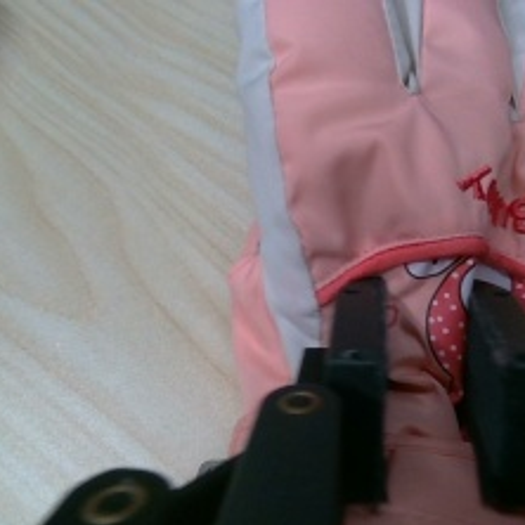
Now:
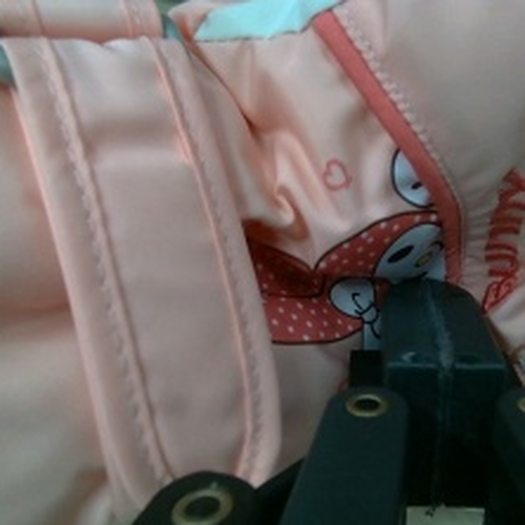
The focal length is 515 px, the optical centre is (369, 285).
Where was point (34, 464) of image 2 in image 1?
out of view
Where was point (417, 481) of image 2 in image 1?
on the gripper
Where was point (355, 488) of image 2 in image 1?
on the gripper
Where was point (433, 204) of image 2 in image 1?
moved
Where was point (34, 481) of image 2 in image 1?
out of view
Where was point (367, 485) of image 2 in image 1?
on the gripper
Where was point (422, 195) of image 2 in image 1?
moved
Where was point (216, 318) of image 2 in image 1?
out of view
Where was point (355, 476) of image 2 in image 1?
on the gripper
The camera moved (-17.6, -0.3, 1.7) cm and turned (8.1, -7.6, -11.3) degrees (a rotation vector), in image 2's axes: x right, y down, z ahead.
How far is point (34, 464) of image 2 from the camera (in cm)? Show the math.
Match in image 1: out of view, so can't triangulate
Estimated depth: about 8.2 cm
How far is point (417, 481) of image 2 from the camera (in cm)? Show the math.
Match in image 1: it moves with the camera, so can't triangulate
Estimated depth: about 8.2 cm
